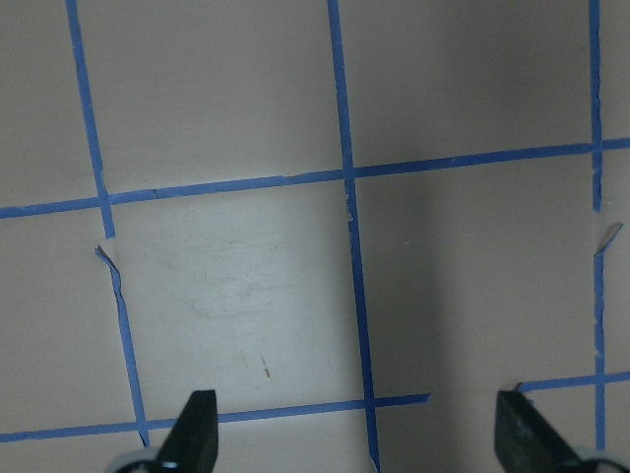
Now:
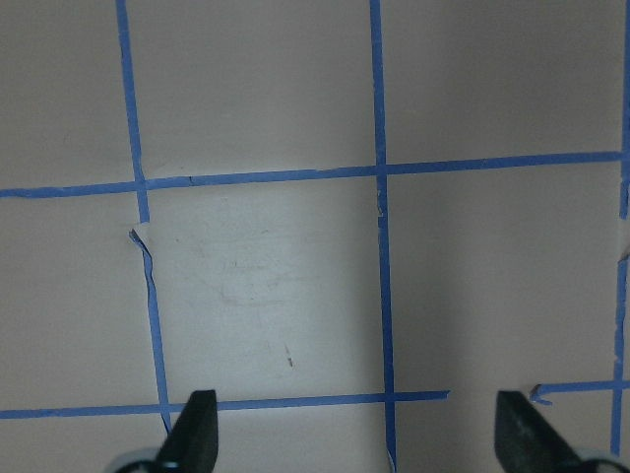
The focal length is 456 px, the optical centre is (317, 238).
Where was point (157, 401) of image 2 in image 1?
[133, 419]
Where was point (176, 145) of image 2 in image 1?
[138, 157]
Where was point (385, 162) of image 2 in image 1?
[352, 165]
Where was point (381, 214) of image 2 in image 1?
[351, 218]
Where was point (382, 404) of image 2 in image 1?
[362, 411]
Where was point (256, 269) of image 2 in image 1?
[227, 280]
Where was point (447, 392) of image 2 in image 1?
[428, 395]
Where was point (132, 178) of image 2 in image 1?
[95, 194]
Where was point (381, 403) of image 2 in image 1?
[361, 410]
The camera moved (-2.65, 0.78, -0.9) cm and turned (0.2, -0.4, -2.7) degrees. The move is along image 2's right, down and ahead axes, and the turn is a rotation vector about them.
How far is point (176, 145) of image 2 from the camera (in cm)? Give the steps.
In image 1: (138, 157)
Lens distortion: small
Corrected for the turn = (138, 157) rotated by (-0.2, 0.4, 2.7) degrees = (146, 151)
Shift in x = 146 - 176 = -30 px
Pixels from centre = 146 - 317 = -171 px
Depth = (focal length * move right - pixels from centre * move ahead) / shift = (456 * (-2.65) - (-171) * (-0.9)) / (-30) = (-1208.4 - 153.9) / (-30) = -1362.3 / (-30) = 45.4 cm
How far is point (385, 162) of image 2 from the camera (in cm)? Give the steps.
In image 1: (352, 165)
Lens distortion: small
Corrected for the turn = (352, 165) rotated by (-0.2, 0.4, 2.7) degrees = (359, 168)
Shift in x = 359 - 385 = -26 px
Pixels from centre = 359 - 317 = 42 px
Depth = (focal length * move right - pixels from centre * move ahead) / shift = (456 * (-2.65) - 42 * (-0.9)) / (-26) = (-1208.4 - (-37.8)) / (-26) = -1170.6 / (-26) = 45.0 cm
